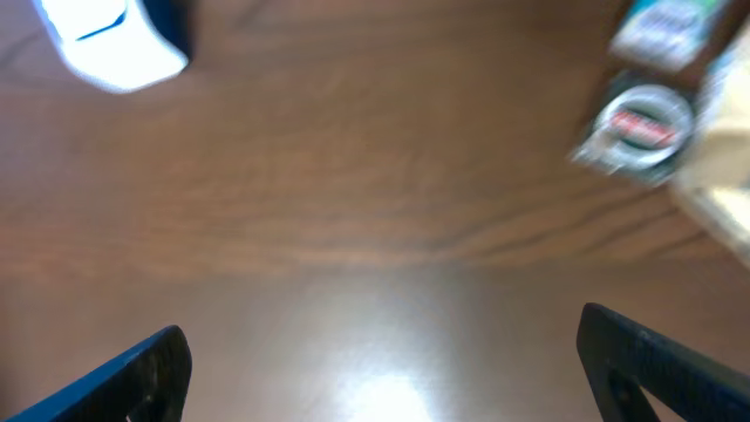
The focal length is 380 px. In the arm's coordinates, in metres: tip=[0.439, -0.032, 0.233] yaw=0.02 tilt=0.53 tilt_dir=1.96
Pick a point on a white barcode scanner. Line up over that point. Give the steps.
White barcode scanner: at (118, 36)
Going straight down, the gripper lands at: (429, 266)
Gap right in the picture ≈ -0.257 m
Gap up in the picture ≈ 0.193 m
Picture right, in the arm's axes = (cos(yaw), sin(yaw)) = (cos(0.02), sin(0.02)) = (1.000, 0.020)
Picture up, in the arm's axes = (-sin(yaw), cos(yaw)) = (-0.020, 1.000)
Move = gap right · picture right + gap up · picture up = -0.257 · (1.000, 0.020) + 0.193 · (-0.020, 1.000) = (-0.261, 0.188) m
Target = tip + move = (0.439, -0.032) + (-0.261, 0.188) = (0.178, 0.156) m
Distance to move = √((-0.261)² + 0.188²) = 0.322 m
Lined up before moving (within 0.02 m)? 0.322 ≥ 0.02, so no
